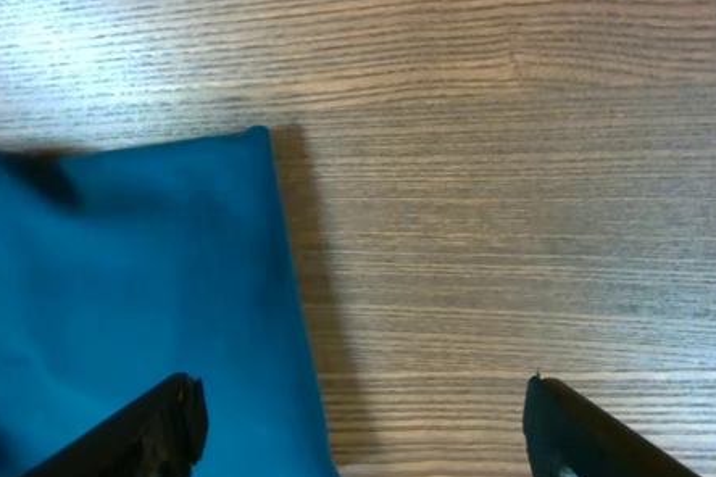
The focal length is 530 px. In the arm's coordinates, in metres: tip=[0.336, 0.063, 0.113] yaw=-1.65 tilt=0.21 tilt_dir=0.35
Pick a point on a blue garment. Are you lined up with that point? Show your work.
Blue garment: at (70, 276)
Where the gripper would land: (393, 220)
Gap right in the image ~ -0.119 m
Gap up in the image ~ -0.015 m
Image right, in the arm's axes = (cos(yaw), sin(yaw)) = (cos(-1.65), sin(-1.65)) = (-0.079, -0.997)
Image up, in the arm's axes = (-sin(yaw), cos(yaw)) = (0.997, -0.079)
Move = gap right * image right + gap up * image up = -0.119 * (-0.079, -0.997) + (-0.015) * (0.997, -0.079) = (-0.006, 0.120) m
Goal = tip + move = (0.336, 0.063) + (-0.006, 0.120) = (0.330, 0.183) m
Length of the move = sqrt((-0.006)**2 + 0.120**2) = 0.120 m
Lined up (within 0.02 m)? 0.120 >= 0.02, so no
